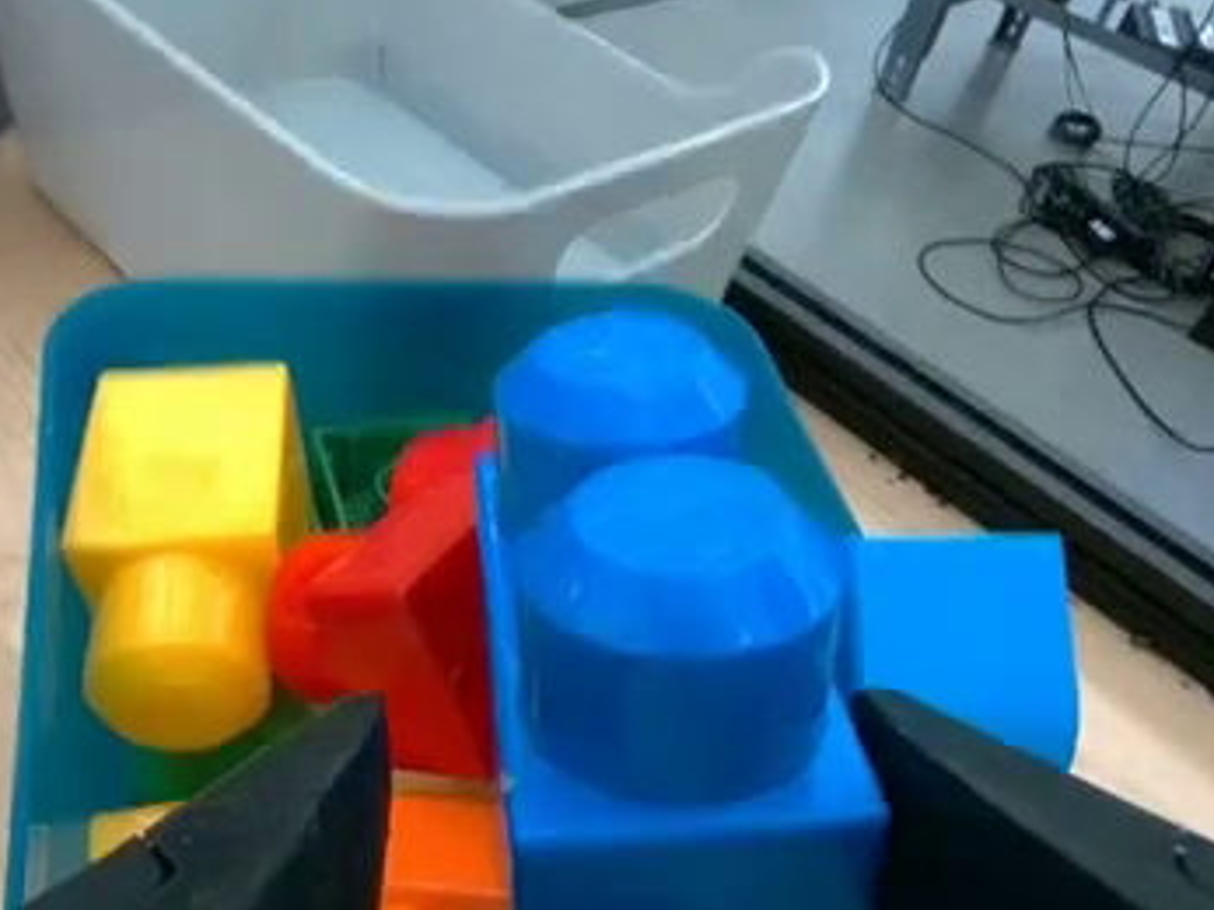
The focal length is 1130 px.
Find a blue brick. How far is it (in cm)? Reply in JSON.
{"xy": [690, 880], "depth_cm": 9.1}
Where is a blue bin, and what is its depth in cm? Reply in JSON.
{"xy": [397, 348], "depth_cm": 21.3}
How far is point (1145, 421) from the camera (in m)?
1.812
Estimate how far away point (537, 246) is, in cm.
21.0
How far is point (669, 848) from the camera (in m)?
0.089
